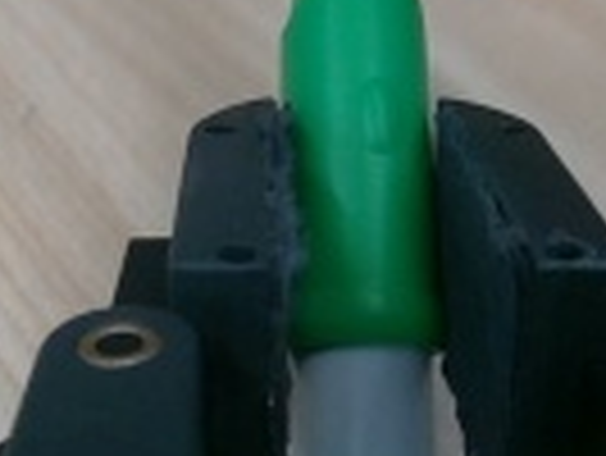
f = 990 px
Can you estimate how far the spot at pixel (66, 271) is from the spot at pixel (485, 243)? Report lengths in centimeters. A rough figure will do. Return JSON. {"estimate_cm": 6}
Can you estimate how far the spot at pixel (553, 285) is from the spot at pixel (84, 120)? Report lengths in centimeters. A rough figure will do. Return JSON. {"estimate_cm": 8}
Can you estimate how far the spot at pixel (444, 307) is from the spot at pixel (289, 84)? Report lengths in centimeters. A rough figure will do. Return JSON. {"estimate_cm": 3}
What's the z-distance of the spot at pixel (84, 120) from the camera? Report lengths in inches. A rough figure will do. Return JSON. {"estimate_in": 5}
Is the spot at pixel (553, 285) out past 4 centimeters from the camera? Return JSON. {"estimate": true}
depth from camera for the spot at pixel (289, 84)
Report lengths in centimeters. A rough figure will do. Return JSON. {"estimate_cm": 11}
